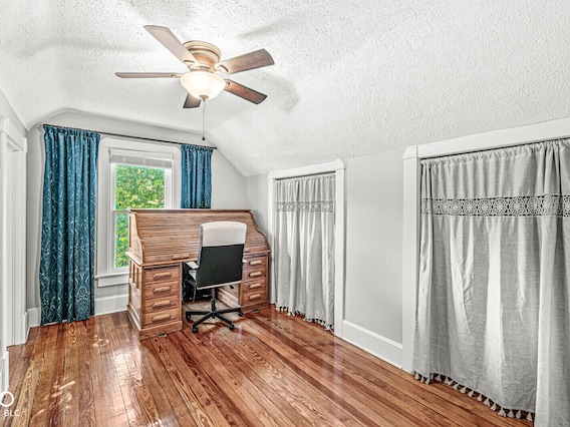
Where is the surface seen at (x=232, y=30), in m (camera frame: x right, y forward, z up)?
(-0.32, 1.77, 1.11)

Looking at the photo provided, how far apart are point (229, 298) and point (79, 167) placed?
239 centimetres

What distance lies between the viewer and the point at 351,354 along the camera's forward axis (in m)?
2.72

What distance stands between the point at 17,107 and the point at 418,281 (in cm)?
364

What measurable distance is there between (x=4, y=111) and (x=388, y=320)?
11.5 ft

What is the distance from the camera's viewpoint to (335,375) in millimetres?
2360

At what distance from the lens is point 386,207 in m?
2.66

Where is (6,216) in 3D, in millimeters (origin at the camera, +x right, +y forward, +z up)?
(-2337, 2444, -21)

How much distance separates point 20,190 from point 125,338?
180cm

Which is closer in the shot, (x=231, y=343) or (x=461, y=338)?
(x=461, y=338)

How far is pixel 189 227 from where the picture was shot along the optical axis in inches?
140

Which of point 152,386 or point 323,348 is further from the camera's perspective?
point 323,348

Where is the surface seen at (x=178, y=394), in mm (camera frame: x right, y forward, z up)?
(-764, 2094, -1294)

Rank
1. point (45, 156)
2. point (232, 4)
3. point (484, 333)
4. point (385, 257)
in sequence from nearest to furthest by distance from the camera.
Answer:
point (232, 4)
point (484, 333)
point (385, 257)
point (45, 156)

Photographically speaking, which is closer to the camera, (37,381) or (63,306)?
(37,381)

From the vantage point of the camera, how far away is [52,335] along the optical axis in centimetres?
299

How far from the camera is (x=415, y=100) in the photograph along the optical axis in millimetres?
2088

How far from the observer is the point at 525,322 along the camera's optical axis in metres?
1.88

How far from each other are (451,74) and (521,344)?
5.76 ft

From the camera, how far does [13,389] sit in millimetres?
2107

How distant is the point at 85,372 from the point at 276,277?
224 centimetres

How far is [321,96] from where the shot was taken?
2.47 m

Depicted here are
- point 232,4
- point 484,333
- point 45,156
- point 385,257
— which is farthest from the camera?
point 45,156
